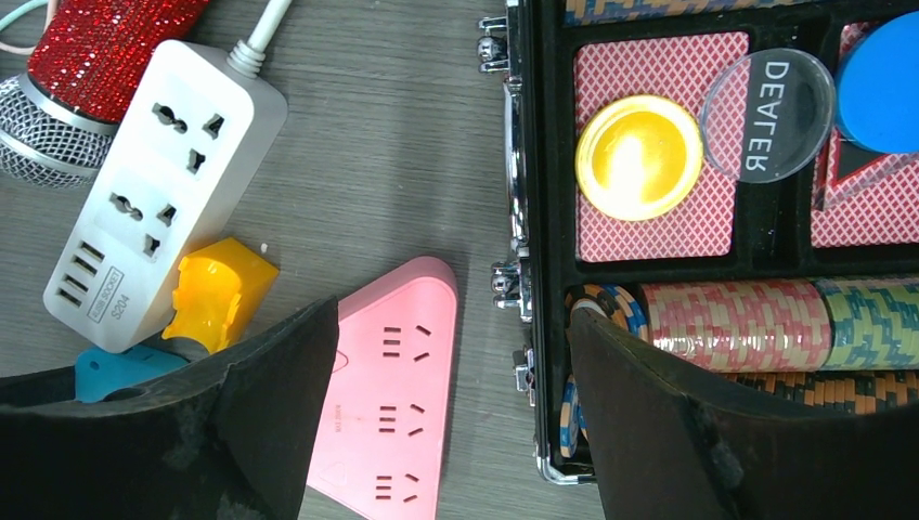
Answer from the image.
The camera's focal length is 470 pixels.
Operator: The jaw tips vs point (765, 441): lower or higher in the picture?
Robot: higher
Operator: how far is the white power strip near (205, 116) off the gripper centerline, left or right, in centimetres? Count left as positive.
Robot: 10.8
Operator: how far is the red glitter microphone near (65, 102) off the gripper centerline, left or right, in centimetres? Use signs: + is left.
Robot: 16.4
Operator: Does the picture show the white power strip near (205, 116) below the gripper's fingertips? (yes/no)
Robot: no
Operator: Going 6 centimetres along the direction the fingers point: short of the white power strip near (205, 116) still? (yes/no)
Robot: yes
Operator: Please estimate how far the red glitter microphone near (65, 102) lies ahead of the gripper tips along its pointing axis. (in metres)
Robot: 0.093
